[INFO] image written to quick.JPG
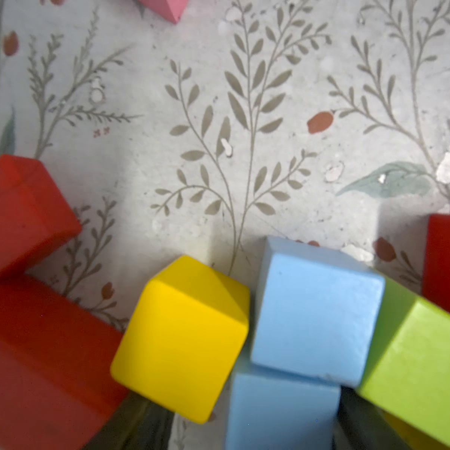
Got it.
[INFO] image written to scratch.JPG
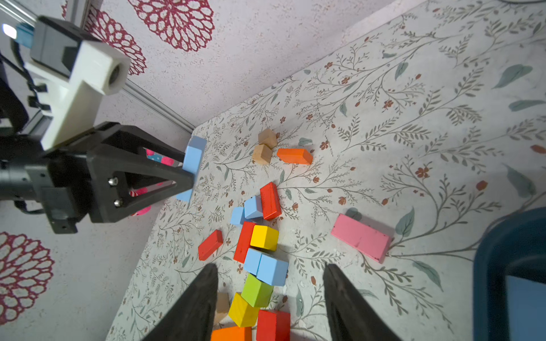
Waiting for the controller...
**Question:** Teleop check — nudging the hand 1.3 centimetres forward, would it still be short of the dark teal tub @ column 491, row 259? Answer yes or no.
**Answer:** yes

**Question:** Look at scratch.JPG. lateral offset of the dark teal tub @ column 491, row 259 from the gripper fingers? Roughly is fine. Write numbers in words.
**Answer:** right: fourteen centimetres

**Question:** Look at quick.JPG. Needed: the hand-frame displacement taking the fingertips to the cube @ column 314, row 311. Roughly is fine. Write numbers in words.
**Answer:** right: two centimetres, up: four centimetres and back: one centimetre

